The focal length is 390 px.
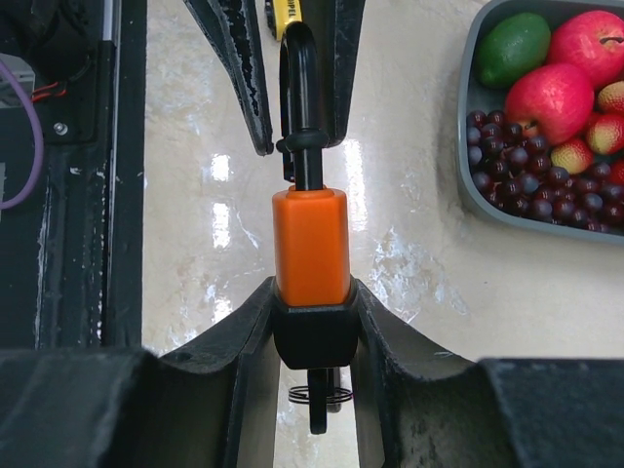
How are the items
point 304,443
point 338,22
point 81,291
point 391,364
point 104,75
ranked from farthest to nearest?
point 104,75 → point 81,291 → point 304,443 → point 338,22 → point 391,364

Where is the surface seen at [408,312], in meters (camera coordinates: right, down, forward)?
(0.091, 0.074, 0.394)

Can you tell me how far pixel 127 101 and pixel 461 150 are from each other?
1.235 feet

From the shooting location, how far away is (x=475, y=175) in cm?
37.4

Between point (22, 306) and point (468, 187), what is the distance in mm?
459

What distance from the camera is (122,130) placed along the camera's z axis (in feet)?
1.43

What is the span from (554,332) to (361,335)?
14.73 inches

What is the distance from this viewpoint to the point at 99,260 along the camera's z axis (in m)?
0.40

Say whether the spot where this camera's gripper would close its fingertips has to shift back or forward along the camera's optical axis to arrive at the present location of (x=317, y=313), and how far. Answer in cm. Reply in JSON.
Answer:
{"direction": "back", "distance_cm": 5.7}

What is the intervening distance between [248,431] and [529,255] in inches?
16.16

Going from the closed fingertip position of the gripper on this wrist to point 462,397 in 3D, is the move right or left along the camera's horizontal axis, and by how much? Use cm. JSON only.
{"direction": "right", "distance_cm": 1.6}

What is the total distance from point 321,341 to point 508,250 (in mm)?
372

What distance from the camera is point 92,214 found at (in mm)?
412

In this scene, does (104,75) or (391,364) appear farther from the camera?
(104,75)

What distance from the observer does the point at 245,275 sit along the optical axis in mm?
402

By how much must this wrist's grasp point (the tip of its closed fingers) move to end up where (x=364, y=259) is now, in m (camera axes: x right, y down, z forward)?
(0.048, 0.003, 0.255)

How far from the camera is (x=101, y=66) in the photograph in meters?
0.44

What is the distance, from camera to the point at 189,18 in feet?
1.51

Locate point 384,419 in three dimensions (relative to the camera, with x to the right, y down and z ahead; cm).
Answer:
(1.1, 3.1, 6.5)

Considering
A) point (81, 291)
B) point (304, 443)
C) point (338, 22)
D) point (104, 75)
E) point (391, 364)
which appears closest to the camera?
point (391, 364)

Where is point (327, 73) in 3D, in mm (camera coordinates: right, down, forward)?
(2, -48, 111)

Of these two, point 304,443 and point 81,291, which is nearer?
point 304,443

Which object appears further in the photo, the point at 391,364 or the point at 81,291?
the point at 81,291

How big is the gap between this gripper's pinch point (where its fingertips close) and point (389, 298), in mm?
262

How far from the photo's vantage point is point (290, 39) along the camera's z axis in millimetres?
100

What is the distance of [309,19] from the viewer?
11.9 centimetres
